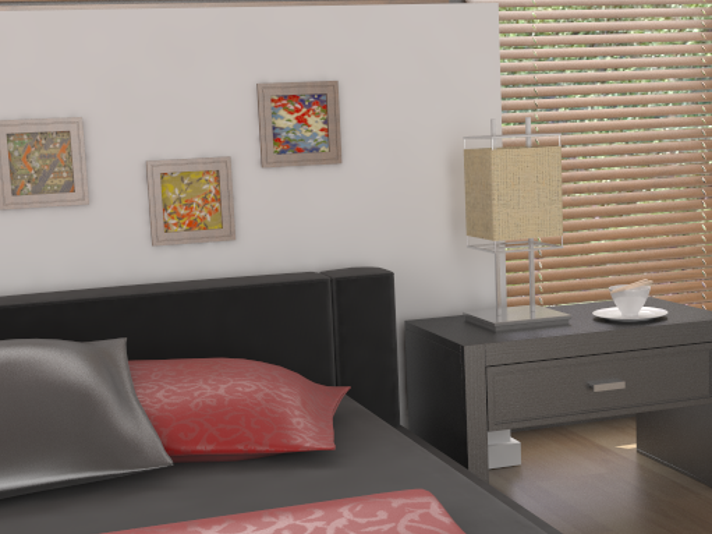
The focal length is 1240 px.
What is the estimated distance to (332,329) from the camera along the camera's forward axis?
2900 millimetres

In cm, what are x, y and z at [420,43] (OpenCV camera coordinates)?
(16, -55, 309)

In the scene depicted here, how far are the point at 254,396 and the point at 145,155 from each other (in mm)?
832

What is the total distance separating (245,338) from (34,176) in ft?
2.00

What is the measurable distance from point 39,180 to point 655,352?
148cm

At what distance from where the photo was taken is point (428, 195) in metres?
3.13

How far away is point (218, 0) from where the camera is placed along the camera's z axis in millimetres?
3238

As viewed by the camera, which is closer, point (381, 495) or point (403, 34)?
point (381, 495)

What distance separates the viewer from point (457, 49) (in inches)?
123

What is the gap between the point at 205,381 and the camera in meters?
2.37

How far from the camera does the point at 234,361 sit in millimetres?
2469

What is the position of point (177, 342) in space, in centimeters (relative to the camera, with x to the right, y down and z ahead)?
(-40, 17, 279)

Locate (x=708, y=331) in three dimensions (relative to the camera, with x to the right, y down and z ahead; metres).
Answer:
(0.83, 0.15, 2.90)

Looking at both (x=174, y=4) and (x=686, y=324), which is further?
(x=174, y=4)

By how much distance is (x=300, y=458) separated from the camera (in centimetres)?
229

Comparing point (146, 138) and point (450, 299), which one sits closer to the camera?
point (146, 138)

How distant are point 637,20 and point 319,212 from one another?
4.02 ft

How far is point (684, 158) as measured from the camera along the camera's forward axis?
365 centimetres

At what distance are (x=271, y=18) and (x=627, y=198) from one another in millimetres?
1244

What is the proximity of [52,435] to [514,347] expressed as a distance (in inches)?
43.0

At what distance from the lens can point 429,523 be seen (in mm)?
1779

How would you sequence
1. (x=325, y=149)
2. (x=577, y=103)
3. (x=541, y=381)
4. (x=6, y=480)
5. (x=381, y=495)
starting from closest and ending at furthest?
(x=381, y=495), (x=6, y=480), (x=541, y=381), (x=325, y=149), (x=577, y=103)

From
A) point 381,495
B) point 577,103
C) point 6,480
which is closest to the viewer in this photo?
point 381,495
